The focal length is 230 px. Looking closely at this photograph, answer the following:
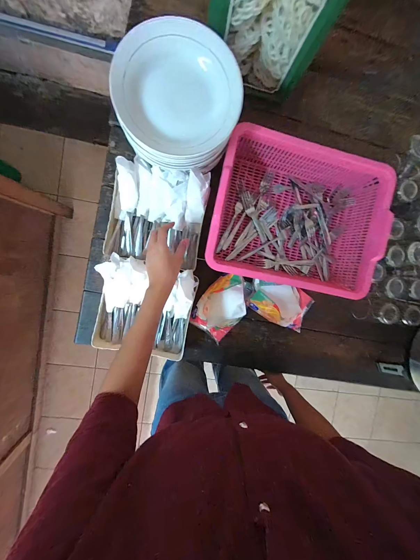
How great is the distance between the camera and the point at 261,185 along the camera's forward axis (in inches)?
23.00

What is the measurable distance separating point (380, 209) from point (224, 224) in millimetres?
362

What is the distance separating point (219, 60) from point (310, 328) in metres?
0.657

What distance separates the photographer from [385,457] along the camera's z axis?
1555 mm

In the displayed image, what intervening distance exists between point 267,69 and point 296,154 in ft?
0.674

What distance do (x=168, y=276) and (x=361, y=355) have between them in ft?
2.008

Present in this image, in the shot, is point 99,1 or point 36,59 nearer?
point 99,1

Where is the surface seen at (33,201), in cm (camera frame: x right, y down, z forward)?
(-70.0, -31.0, 90.7)

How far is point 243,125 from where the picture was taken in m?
0.454

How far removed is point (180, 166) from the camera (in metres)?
0.476

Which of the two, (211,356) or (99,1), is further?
(99,1)

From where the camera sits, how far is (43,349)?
117.8 centimetres

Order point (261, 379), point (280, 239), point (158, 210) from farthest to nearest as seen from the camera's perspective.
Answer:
point (261, 379)
point (280, 239)
point (158, 210)

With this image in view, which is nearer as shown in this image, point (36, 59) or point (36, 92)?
point (36, 59)

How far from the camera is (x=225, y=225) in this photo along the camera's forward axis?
583mm

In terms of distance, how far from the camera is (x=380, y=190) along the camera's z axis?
53.2 cm

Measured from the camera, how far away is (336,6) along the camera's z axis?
1.225 feet

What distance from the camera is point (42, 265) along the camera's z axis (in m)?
0.991

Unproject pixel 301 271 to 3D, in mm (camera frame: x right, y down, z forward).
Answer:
(241, -23, 602)

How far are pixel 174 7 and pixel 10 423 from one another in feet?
4.900

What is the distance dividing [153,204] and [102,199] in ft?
0.458

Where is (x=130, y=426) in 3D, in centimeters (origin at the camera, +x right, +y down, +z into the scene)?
(-12.0, 22.0, 34.1)

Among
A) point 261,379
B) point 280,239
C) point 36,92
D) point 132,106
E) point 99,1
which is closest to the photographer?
point 132,106
